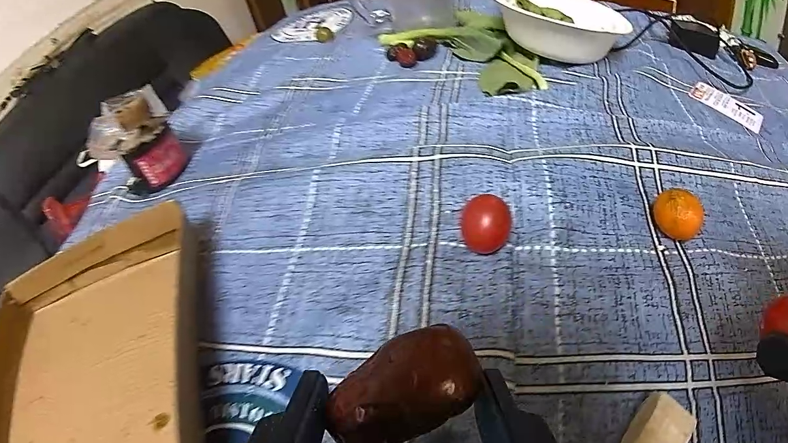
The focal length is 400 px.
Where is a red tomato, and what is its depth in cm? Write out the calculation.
Pixel: (486, 222)
Edge pixels: (486, 193), (486, 254)
Size in the image = 254 − 193 = 61 px
Real size ≈ 3.3 cm
Distance = focal length × real size / size in the image = 400 × 3.3 / 61 = 21.6 cm
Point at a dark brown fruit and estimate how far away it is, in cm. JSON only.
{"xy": [404, 397], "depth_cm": 10.0}
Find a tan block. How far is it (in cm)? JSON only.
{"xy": [657, 434], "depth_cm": 12.3}
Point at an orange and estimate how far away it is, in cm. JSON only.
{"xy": [676, 213], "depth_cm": 19.1}
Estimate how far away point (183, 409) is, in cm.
15.6
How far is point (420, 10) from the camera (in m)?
0.391
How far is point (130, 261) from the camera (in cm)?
25.6
